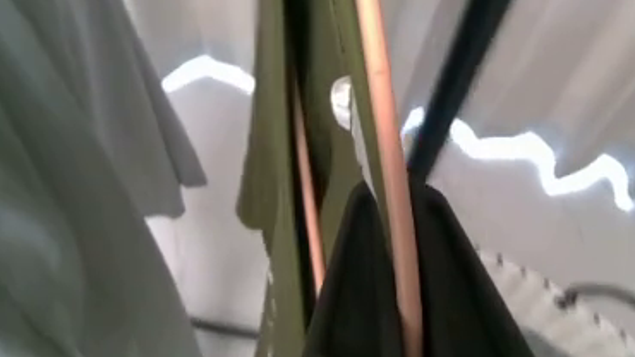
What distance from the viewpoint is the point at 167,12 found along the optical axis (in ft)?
4.130

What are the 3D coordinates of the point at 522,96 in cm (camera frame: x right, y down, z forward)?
(48.1, -19.1, 127.6)

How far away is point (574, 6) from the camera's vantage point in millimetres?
1041

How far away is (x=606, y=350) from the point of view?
0.732 meters

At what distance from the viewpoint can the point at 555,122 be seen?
4.351ft

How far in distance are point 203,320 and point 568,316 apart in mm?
700

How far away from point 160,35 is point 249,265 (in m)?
0.567

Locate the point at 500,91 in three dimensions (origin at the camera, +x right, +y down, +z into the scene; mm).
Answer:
(428, -203, 1277)

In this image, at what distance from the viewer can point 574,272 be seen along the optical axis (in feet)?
4.230

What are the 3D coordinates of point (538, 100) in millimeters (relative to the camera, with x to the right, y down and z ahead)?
(518, -184, 1277)

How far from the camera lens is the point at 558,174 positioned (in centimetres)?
140.3

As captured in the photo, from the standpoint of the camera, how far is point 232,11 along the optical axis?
48.56 inches

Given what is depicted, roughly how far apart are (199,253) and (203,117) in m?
0.351

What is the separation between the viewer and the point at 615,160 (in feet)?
4.582

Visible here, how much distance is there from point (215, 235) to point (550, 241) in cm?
79.9

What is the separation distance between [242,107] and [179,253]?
0.404 m

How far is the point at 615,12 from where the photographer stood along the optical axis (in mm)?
1030
